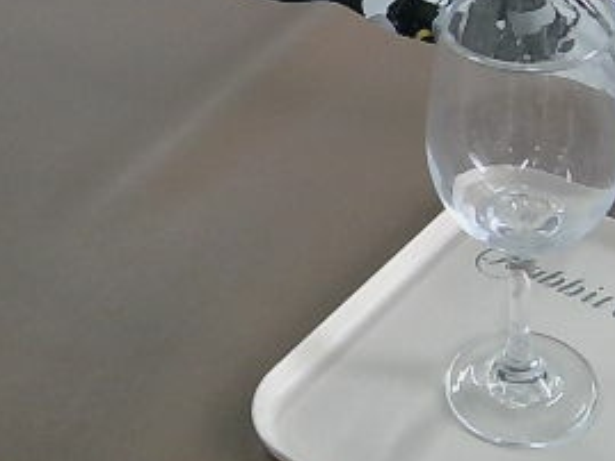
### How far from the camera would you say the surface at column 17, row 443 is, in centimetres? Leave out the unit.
50.6

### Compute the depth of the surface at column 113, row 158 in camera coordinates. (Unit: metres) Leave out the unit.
0.678

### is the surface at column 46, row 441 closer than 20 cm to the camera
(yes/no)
no

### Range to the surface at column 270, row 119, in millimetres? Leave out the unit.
693

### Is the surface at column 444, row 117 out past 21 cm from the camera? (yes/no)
yes

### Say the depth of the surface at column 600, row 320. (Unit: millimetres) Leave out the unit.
524

